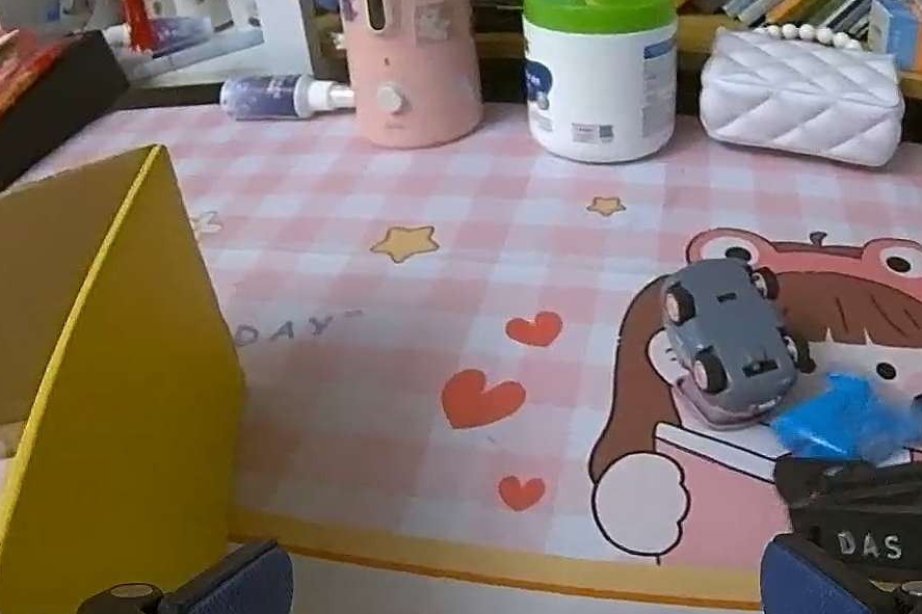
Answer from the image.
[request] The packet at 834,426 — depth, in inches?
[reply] Around 10.3 in
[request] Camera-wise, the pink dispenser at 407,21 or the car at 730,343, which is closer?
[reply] The car
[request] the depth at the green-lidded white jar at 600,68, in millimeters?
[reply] Around 414 mm
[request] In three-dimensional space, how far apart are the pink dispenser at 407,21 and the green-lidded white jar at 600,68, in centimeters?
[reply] Around 12.1 cm
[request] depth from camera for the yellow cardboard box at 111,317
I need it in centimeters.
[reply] Around 19.3 cm
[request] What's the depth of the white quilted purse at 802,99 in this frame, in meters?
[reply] Around 0.418 m
